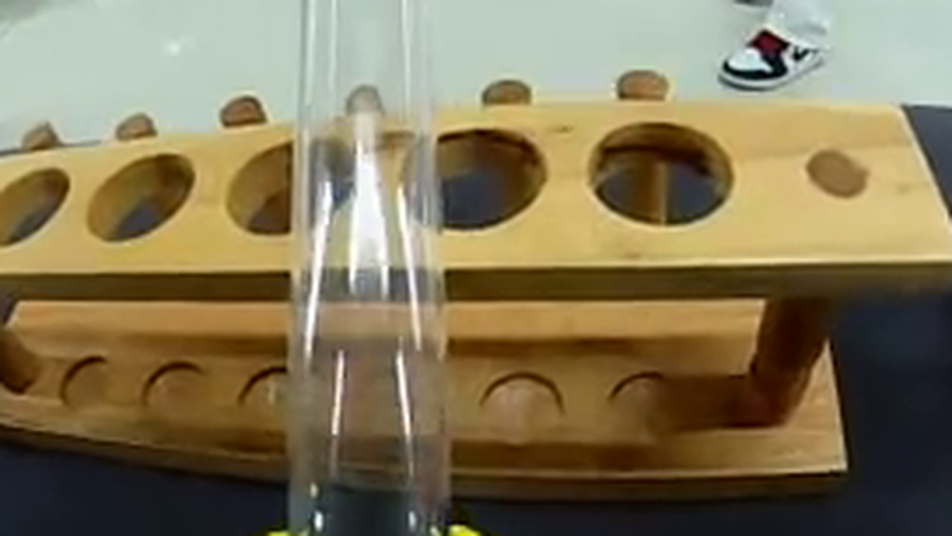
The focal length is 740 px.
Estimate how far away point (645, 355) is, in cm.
16.5
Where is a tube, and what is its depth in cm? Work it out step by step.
Pixel: (372, 488)
Opposite edges: (292, 455), (446, 455)
Size in the image = 446 - 292 = 154 px
True size ≈ 1.9 cm
Depth = focal length · true size / size in the image = 740 · 1.9 / 154 = 9.1 cm
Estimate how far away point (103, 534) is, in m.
0.18
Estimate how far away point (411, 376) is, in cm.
8.7
